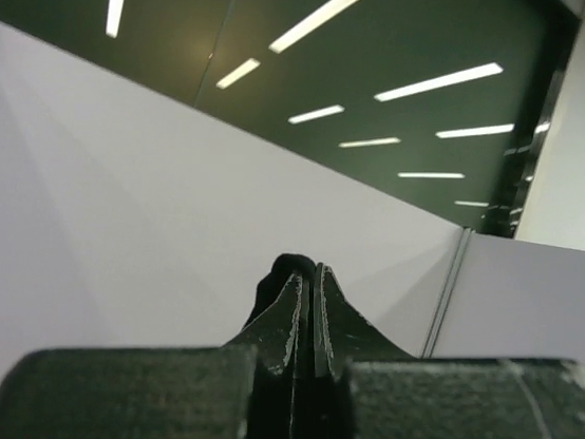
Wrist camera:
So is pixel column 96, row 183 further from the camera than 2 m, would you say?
no

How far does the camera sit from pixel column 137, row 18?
About 1.45 m from the camera.

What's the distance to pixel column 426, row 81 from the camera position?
Roughly 2.14 m from the viewpoint.

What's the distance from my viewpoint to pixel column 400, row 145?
Roughly 2.11 m from the viewpoint.

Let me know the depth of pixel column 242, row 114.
Close to 1.73 m.

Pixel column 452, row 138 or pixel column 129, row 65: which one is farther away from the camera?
Pixel column 452, row 138 is farther.

